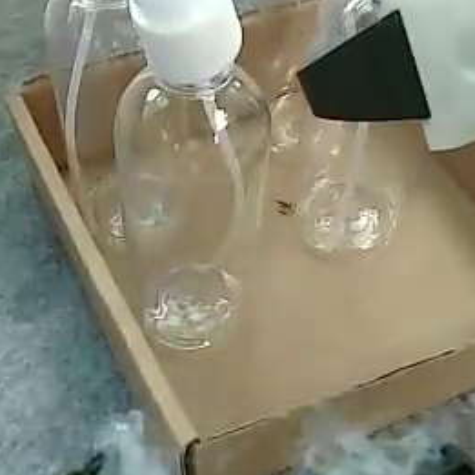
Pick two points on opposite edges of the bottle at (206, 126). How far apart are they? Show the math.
Real span ≈ 4.1 cm
Opposite edges: (114, 131), (271, 124)
Span in the image = √((271 − 114)² + (131 − 124)²) = 157 px
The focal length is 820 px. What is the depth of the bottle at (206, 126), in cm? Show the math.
Depth = focal length × real span ÷ span in the image = 820 × 4.1 ÷ 157 = 21.4 cm
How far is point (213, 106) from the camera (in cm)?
20.1
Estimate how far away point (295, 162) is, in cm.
31.6
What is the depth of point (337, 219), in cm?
30.1
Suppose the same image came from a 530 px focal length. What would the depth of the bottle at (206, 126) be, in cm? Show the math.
Depth = focal length × real span ÷ span in the image = 530 × 4.1 ÷ 157 = 13.8 cm
